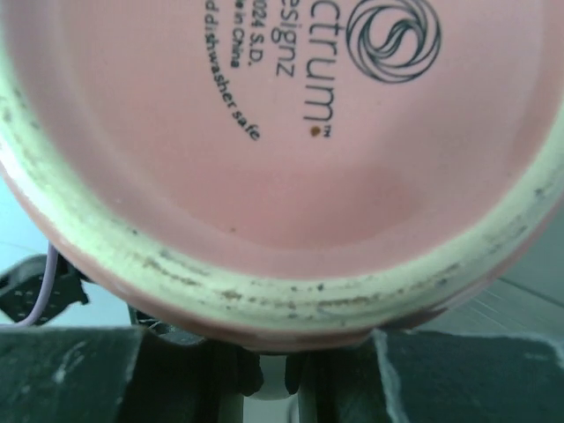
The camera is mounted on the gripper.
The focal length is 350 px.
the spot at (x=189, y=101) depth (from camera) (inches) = 2
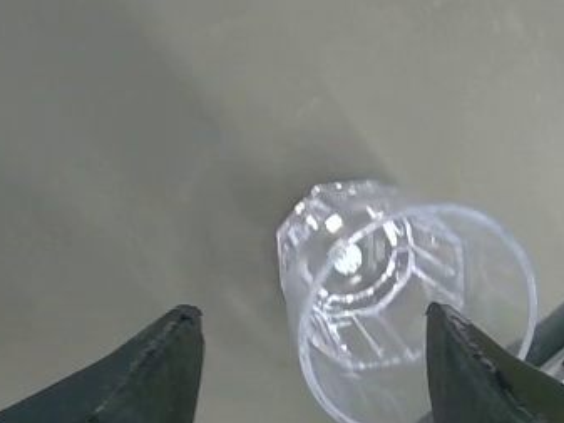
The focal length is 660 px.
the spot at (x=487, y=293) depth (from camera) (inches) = 12
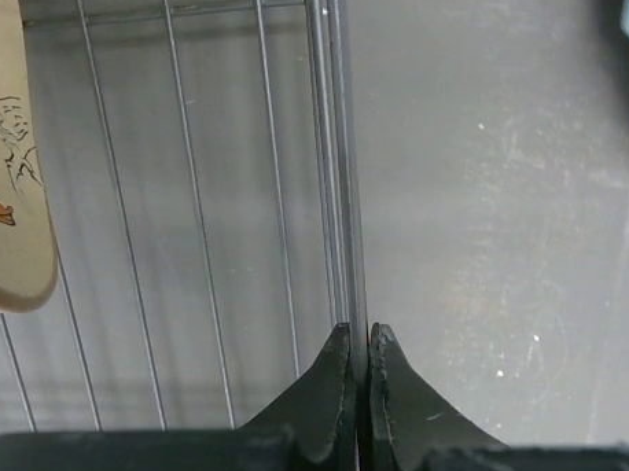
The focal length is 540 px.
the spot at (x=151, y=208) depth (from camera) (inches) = 9
